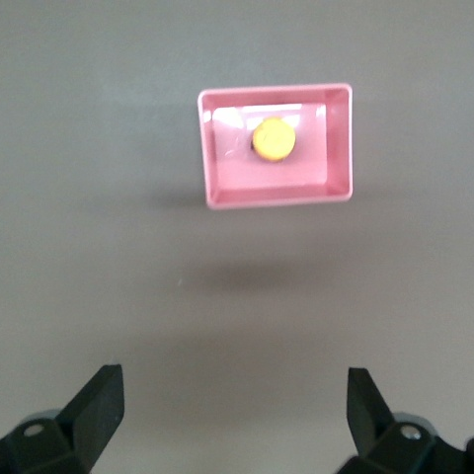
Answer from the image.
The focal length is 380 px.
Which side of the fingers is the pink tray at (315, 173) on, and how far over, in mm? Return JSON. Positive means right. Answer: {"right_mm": 72}
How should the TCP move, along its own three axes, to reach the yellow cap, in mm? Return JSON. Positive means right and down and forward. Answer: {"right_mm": 22, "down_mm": -131, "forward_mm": 202}
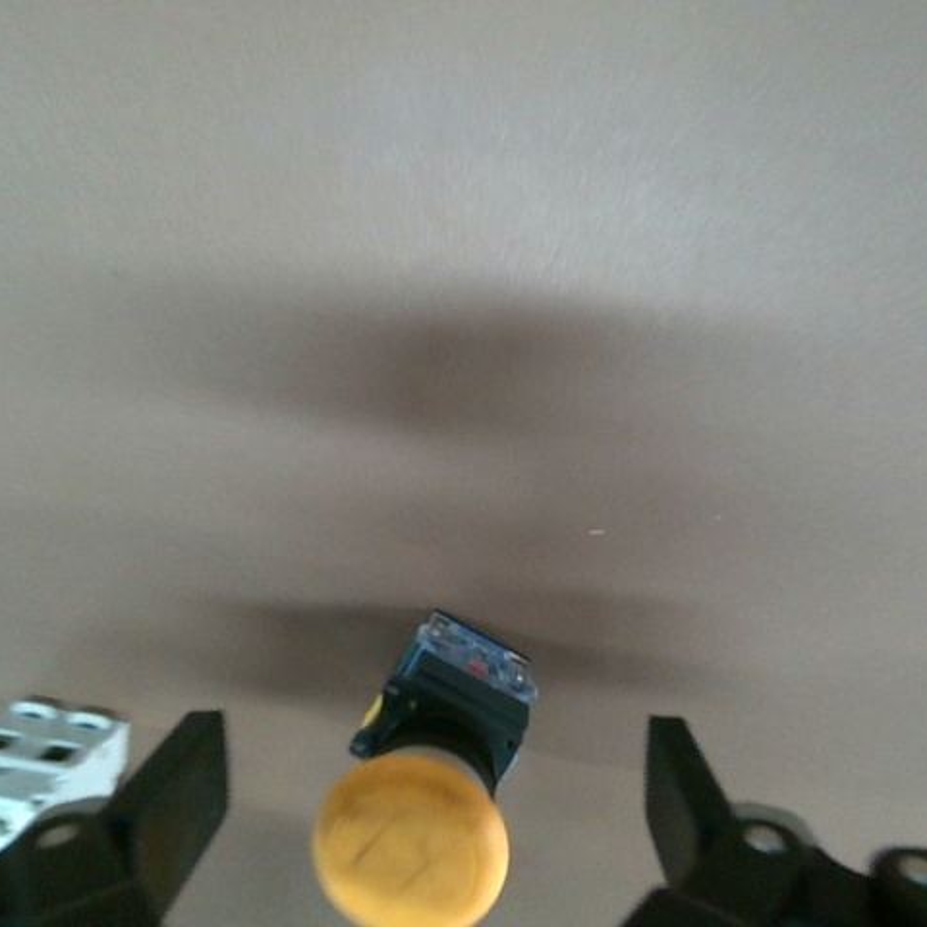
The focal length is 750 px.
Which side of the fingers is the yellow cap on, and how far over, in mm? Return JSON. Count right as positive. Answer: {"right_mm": -6}
